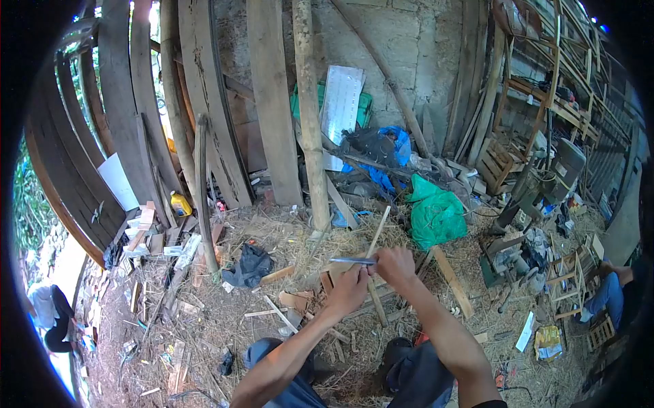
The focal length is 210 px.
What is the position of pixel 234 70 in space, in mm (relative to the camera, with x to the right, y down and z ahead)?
(-648, -899, 1012)

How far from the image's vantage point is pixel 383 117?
1.381 meters

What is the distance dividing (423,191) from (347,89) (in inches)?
29.64

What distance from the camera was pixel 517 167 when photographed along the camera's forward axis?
100.1cm

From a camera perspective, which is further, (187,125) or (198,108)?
(187,125)

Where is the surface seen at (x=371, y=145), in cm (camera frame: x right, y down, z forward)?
(19.7, -34.6, 107.6)

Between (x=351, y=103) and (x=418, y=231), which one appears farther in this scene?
(x=351, y=103)

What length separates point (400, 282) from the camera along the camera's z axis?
37.9 cm

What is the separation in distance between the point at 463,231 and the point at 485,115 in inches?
37.77

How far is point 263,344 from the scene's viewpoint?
1.138 ft

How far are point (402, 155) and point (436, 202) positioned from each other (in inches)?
16.13

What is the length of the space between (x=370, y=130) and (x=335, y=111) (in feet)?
0.878

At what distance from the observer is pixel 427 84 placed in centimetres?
119.7

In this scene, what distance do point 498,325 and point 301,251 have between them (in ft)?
3.468

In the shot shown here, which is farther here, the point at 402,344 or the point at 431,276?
the point at 431,276

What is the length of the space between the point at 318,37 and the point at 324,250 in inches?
48.67

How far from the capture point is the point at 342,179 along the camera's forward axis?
126.9 centimetres

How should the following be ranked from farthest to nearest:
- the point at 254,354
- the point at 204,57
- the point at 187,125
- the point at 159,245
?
the point at 187,125
the point at 159,245
the point at 204,57
the point at 254,354

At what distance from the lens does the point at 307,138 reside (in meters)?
0.847

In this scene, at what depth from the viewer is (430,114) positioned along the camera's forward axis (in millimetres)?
1278

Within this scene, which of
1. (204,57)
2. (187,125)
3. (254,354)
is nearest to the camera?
(254,354)

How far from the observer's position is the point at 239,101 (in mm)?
1207

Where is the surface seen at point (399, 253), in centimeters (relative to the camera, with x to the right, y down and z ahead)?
(13.0, 8.9, 40.5)
